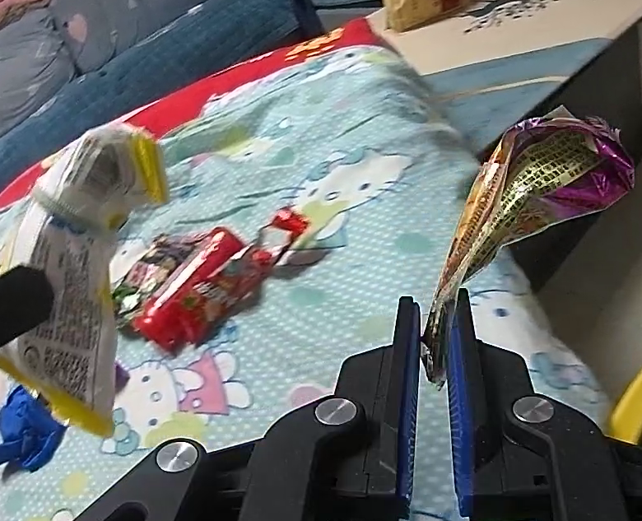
Input: Would you say the surface at <496, 339> is behind the surface at <593, 293>, depth-wise, from the camera's view? Yes or no?
Output: no
Input: Work out how far the surface at <332, 130> is from the surface at <523, 377>.
Output: My estimate is 373 millimetres.
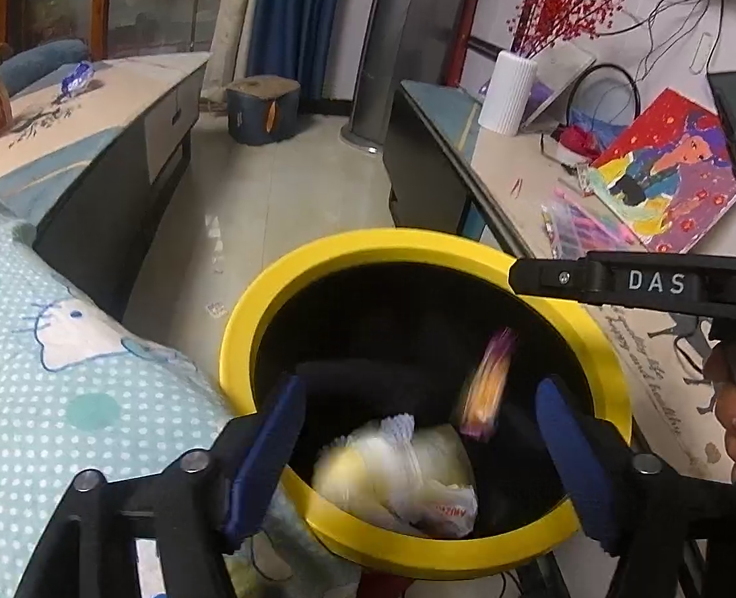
Input: Would you say the surface at <278, 510> is behind the surface at <336, 204>, depth-wise, from the camera's view? Yes or no?
Output: no
Input: Work out how far the surface at <403, 210> is from the surface at <243, 206>.
Output: My estimate is 537 millimetres.
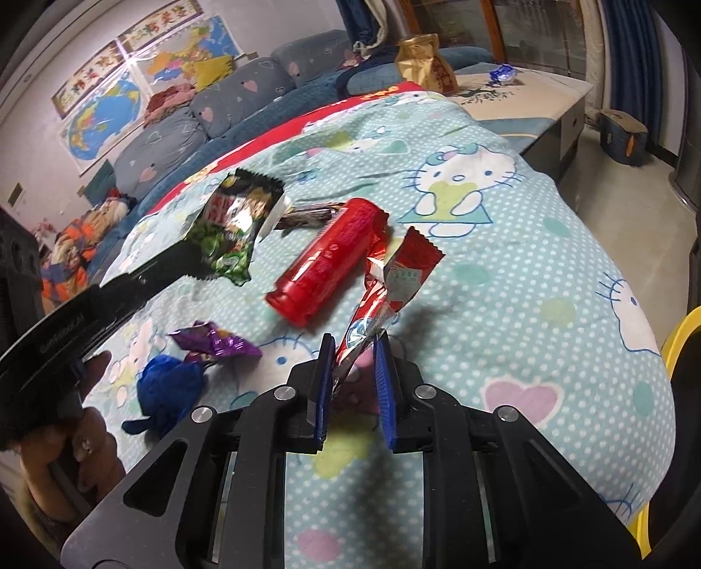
Input: Would you say the surface at <242, 316> is behind the surface at <161, 84>, depth-wise, from the camera's view? Yes or no?
Output: no
Input: Work out how far the surface at <242, 316> is from the surface at <239, 279>.
Output: My estimate is 62 millimetres.
